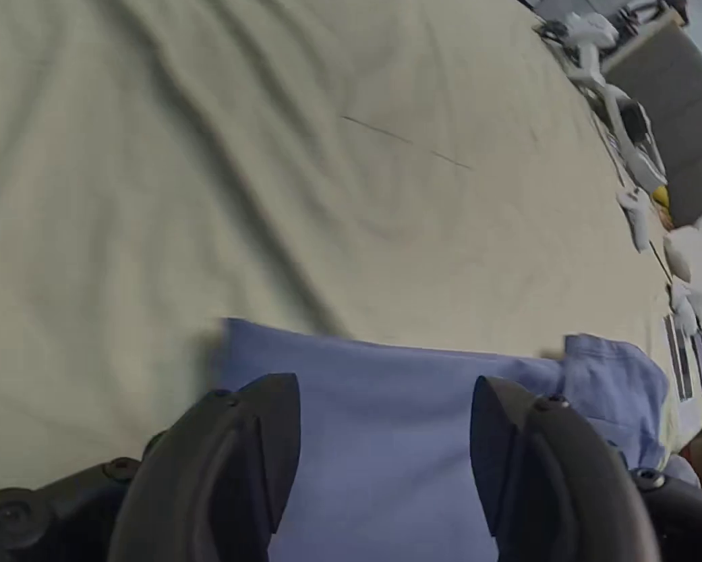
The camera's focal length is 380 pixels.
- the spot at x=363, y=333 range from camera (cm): 23.0
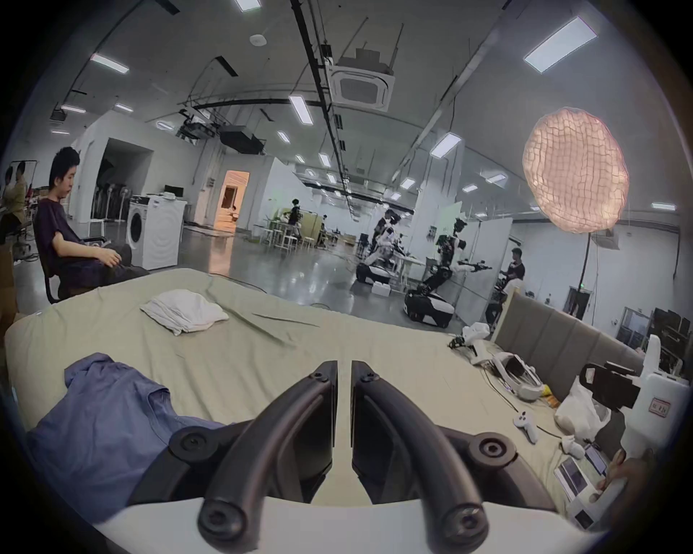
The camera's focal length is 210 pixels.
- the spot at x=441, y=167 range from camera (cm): 530.1
